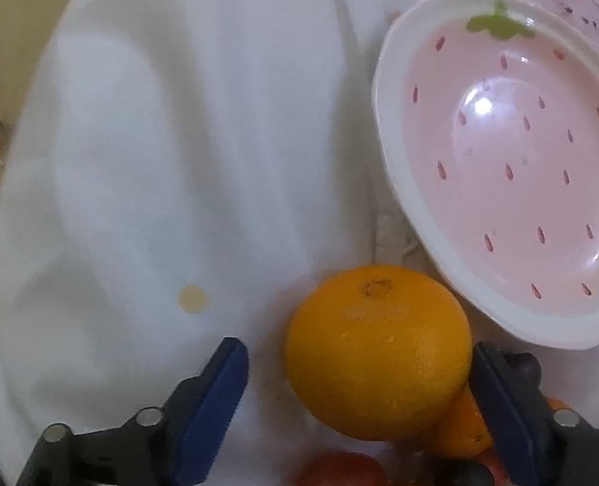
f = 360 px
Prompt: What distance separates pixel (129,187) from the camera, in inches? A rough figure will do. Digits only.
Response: 5

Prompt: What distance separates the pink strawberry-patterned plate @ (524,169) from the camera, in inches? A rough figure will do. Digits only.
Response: 6

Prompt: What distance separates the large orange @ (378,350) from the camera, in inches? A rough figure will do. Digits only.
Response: 4

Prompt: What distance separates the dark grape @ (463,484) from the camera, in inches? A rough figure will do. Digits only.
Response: 4

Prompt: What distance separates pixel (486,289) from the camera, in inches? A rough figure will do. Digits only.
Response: 5

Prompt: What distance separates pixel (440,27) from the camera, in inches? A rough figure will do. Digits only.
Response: 6

